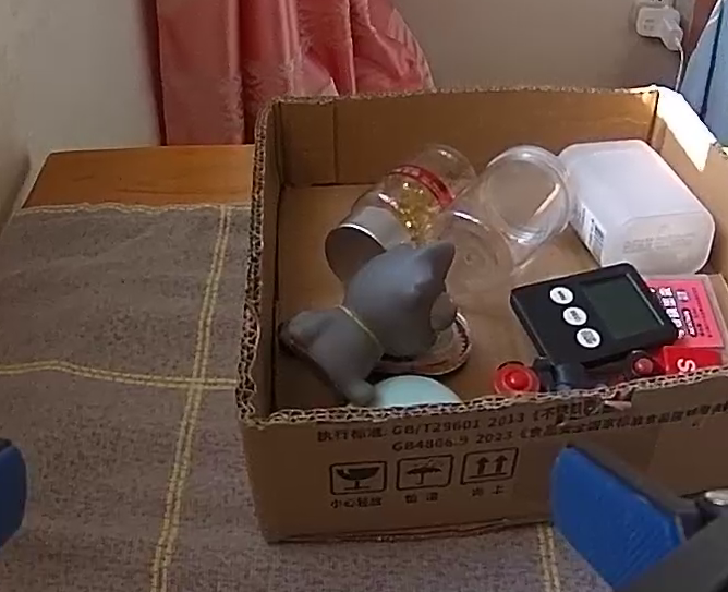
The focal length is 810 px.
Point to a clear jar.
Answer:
(507, 205)

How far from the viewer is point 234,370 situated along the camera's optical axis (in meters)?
0.393

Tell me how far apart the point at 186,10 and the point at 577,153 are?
61.0 cm

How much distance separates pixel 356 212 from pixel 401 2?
1179 millimetres

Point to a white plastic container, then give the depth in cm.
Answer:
(638, 200), 40.6 cm

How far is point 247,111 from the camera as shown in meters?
1.011

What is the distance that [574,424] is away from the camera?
28.6 centimetres

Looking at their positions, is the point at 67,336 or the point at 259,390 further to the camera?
the point at 67,336

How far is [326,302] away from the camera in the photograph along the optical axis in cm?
41.0

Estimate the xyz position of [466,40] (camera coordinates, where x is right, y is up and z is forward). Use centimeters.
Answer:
(20.5, 49.1, 151.8)

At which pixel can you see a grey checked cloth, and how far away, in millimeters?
(104, 352), 393 millimeters

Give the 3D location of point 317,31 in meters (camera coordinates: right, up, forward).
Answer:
(-0.063, 0.381, 1.130)

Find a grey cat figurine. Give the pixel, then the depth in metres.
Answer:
(376, 309), 0.328 metres

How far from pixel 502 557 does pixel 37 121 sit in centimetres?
46.2

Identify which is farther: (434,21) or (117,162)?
(434,21)

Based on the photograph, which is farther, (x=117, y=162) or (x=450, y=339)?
(x=117, y=162)

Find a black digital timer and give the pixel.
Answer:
(589, 311)

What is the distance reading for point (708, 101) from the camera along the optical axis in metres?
1.355

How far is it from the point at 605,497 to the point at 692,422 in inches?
7.65

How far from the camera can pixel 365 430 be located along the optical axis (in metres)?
0.274

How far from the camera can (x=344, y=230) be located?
0.394m

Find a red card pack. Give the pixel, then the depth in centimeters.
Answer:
[698, 325], 37.6 centimeters

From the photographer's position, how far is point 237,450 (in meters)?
0.355
